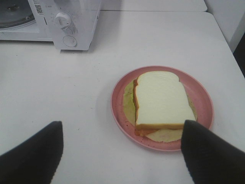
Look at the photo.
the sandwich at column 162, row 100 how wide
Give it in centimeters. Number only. 12.5
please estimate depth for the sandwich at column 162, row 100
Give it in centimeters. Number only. 37.5
